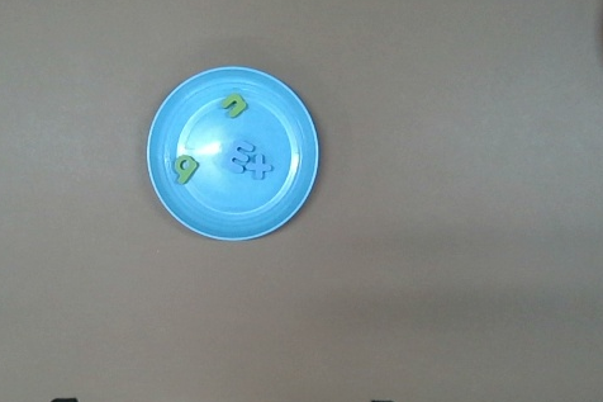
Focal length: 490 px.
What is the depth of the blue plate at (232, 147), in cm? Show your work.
True size: about 19.7 cm
Edges: (233, 67), (233, 239)
Size in the image = 239 - 67 = 172 px
Depth = focal length * true size / size in the image = 490 * 19.7 / 172 = 56.1 cm
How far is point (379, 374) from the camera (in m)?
0.622
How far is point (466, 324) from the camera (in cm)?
61.2
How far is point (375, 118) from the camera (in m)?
0.584
